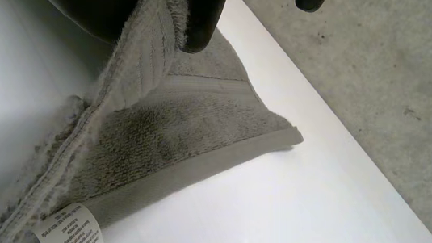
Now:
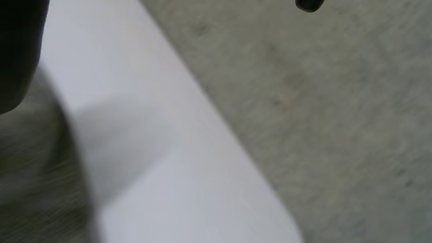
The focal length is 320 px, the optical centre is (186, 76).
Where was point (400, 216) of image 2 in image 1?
out of view
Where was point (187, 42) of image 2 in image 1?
[306, 52]
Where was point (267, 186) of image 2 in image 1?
[403, 199]
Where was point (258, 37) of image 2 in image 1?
[386, 43]
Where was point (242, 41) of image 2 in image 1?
[367, 48]
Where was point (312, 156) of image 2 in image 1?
out of view
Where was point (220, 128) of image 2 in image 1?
[348, 137]
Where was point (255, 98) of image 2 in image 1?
[384, 106]
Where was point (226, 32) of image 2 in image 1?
[348, 40]
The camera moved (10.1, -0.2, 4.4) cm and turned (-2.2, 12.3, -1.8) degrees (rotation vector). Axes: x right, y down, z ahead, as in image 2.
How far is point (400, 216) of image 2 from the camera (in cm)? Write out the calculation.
In image 1: out of view, so can't triangulate
Estimated depth ~ 54.6 cm
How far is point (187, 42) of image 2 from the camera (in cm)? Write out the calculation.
In image 1: (306, 52)
Lens distortion: small
With the camera's turn undone = (306, 52) rotated by (2.2, -12.3, 1.8) degrees = (234, 44)
Shift in x = 234 - 187 = 47 px
Pixels from centre = 234 - 186 = 48 px
Depth = (focal length * move right - pixels from centre * move ahead) / shift = (320 * 10.1 - 48 * 4.4) / 47 = (3232 - 211.2) / 47 = 3020.8 / 47 = 64.3 cm
